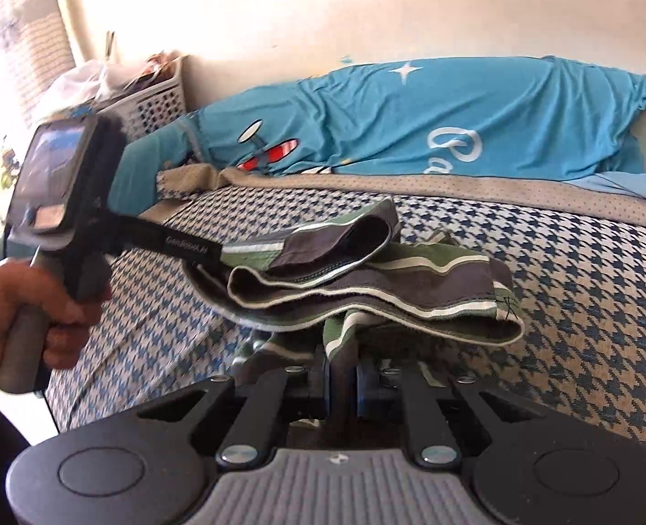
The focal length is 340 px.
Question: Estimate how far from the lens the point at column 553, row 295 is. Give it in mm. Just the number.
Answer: 242

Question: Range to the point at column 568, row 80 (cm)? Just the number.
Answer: 28.7

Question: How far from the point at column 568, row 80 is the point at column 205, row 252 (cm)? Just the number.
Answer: 43.9

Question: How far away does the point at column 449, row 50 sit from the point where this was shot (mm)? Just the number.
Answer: 423

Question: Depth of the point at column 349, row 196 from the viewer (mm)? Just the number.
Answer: 489

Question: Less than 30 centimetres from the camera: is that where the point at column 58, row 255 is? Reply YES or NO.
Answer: YES

